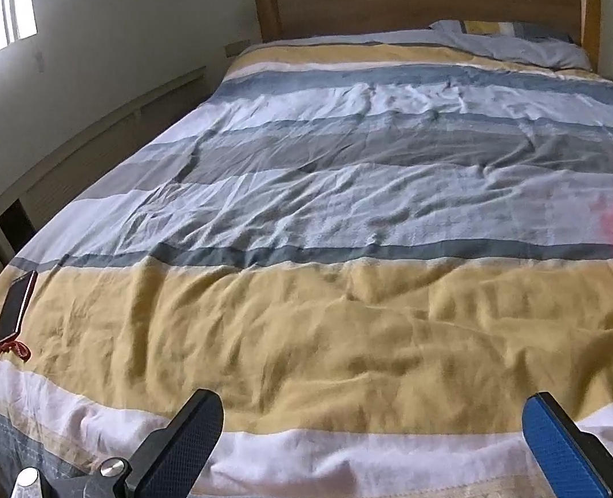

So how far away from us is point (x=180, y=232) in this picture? 42.7cm.
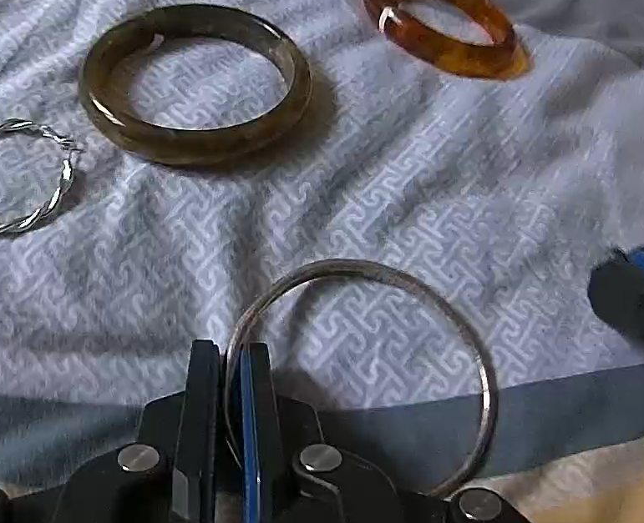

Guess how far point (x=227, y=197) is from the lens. 14.1cm.
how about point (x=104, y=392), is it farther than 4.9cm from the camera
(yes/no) Yes.
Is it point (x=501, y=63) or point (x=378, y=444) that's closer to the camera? Point (x=378, y=444).
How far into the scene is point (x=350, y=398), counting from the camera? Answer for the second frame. 12.3cm.
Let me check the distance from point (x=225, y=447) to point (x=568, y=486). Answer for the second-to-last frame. 21.3cm.
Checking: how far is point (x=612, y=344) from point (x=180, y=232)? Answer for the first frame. 46.8cm.
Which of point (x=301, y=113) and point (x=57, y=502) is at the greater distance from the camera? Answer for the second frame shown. Point (x=301, y=113).
